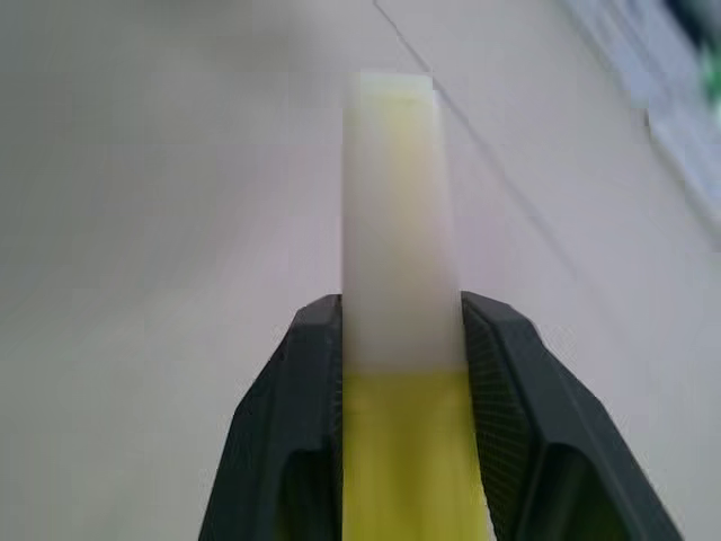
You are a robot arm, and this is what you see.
(1) Given the surface at 614,77 and the surface at 423,220, return the one farther from the camera.
A: the surface at 423,220 B: the surface at 614,77
Solution: B
(2) For this image, determine the depth of the surface at 348,134.
A: 10.1 centimetres B: 19.8 centimetres C: 5.2 centimetres
Solution: A
(3) depth of the surface at 610,91
A: 18.6 centimetres B: 39.6 centimetres
Solution: B
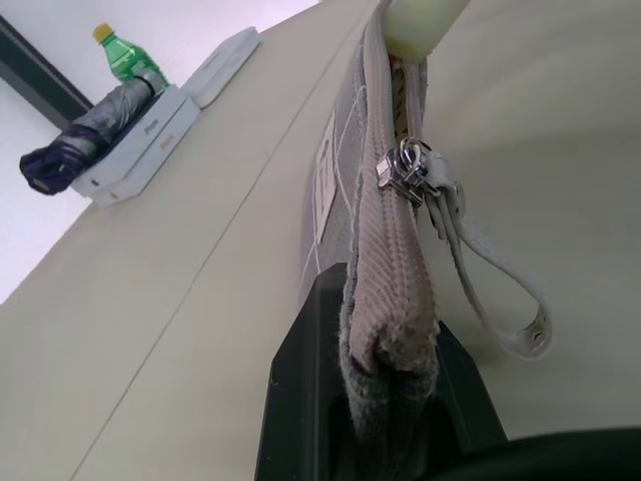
(4) Given the surface at 401,179 and the surface at 254,228, return the one farther from the camera.
A: the surface at 254,228 B: the surface at 401,179
Solution: A
(5) For this image, determine the depth of the surface at 257,168.
A: 24.6 centimetres B: 34.6 centimetres
Solution: B
(6) depth of the surface at 244,71
A: 32.8 centimetres B: 60.9 centimetres
Solution: B
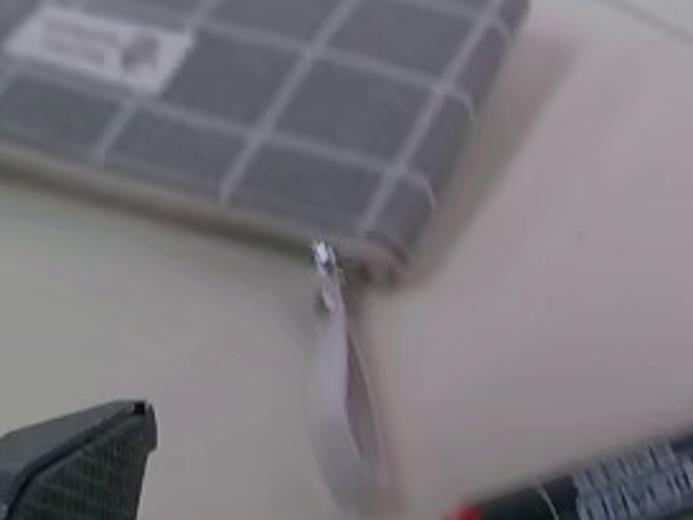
(7) Given the surface at 262,161 and the surface at 120,495, return the one farther from the camera.
A: the surface at 262,161 B: the surface at 120,495
Solution: A
(8) For this image, determine the depth of the surface at 46,442.
A: 12.4 centimetres B: 27.6 centimetres C: 8.3 centimetres D: 18.5 centimetres
Solution: C
(9) depth of the surface at 133,44
A: 7.6 centimetres B: 15.5 centimetres C: 31.7 centimetres D: 64.8 centimetres
Solution: C
